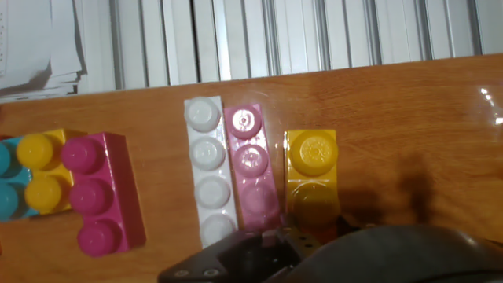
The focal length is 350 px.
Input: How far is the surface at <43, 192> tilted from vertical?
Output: About 84 degrees
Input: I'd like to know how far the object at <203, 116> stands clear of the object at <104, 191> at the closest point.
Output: About 49mm
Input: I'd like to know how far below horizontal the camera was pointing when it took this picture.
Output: About 86 degrees
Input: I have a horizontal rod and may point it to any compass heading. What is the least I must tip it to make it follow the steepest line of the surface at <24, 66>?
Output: About 25 degrees
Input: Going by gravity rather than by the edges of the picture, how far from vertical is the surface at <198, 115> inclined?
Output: About 84 degrees
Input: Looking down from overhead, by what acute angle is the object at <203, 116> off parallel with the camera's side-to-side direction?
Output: About 82 degrees
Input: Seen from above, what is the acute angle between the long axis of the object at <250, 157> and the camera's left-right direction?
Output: About 80 degrees
